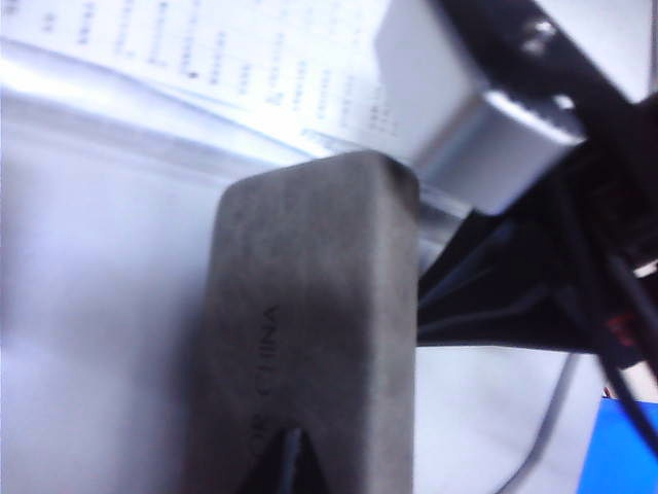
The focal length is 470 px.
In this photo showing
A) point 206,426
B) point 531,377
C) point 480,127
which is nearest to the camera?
point 480,127

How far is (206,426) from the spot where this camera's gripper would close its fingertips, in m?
0.03

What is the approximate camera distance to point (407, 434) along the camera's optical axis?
89 millimetres

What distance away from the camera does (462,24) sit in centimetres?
8.8

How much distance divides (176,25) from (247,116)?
1.48 inches

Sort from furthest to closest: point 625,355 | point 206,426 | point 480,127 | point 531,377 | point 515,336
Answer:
point 531,377 → point 515,336 → point 625,355 → point 206,426 → point 480,127

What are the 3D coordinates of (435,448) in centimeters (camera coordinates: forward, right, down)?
(20.5, 4.3, 8.8)

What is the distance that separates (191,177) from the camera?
0.17m

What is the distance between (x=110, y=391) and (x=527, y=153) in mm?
138

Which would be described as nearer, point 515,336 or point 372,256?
point 372,256

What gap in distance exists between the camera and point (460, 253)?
174 mm

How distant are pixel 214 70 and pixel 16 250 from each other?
8.7cm

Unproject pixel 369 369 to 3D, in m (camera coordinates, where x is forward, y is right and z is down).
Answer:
(0.085, 0.006, 0.022)

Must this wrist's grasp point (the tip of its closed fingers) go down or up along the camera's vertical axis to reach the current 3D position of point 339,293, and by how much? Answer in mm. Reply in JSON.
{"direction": "up", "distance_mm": 29}

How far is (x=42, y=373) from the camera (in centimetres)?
14.1

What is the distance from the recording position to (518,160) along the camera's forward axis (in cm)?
8.8

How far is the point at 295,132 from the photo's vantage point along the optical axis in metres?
0.18

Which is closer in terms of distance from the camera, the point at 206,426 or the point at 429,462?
the point at 206,426

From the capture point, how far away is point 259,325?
0.338 feet

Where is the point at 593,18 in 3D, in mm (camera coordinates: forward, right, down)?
(285, 156, -140)

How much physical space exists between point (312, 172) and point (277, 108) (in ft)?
0.28

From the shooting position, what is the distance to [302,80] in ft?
0.60

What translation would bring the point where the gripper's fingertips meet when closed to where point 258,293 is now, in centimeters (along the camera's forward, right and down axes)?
(1.0, -0.9, -2.8)

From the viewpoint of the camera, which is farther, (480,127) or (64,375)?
(64,375)

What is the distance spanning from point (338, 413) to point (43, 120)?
0.427ft

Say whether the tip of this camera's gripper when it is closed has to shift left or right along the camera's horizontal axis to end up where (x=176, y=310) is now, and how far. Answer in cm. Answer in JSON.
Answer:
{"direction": "left", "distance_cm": 4.6}

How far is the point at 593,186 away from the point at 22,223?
17.0 cm
